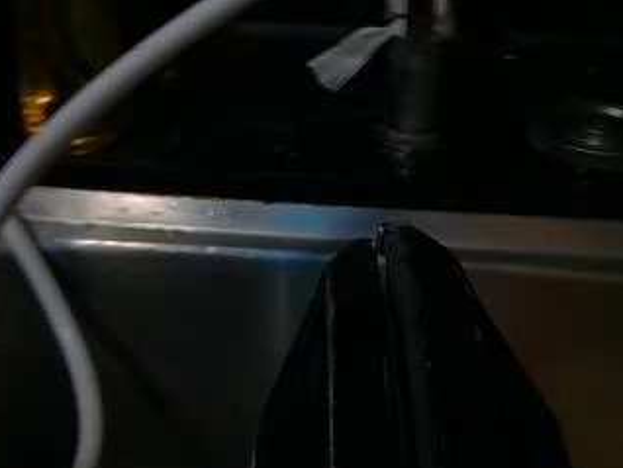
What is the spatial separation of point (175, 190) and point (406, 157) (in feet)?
0.409

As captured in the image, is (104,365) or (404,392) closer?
(404,392)

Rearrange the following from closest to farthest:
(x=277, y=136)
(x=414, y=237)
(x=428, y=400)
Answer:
(x=428, y=400), (x=414, y=237), (x=277, y=136)

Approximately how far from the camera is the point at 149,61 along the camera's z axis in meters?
0.288

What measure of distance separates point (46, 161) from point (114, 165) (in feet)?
0.497

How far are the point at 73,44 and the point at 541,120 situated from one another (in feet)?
0.833

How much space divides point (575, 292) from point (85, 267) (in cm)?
24.2

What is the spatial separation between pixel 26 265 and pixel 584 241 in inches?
10.78

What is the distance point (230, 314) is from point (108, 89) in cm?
16.3

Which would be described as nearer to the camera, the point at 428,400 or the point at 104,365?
the point at 428,400

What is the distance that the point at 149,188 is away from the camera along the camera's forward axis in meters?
0.423

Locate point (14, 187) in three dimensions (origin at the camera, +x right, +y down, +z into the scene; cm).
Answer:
(-10.2, -1.7, 27.4)

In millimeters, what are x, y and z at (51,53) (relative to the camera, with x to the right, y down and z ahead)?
(-136, -94, 409)

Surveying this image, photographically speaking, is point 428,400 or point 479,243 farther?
point 479,243

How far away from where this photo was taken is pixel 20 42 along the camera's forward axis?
0.411m

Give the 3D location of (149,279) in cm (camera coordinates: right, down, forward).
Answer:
(-8.2, 2.2, 41.1)

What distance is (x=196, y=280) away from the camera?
409mm

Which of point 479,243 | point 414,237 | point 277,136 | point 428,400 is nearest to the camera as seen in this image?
point 428,400

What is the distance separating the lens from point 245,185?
42.6cm

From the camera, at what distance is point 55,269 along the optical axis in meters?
0.412

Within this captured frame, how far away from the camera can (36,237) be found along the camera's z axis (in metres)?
0.411

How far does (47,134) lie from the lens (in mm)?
279

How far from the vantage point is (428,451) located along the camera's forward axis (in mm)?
71
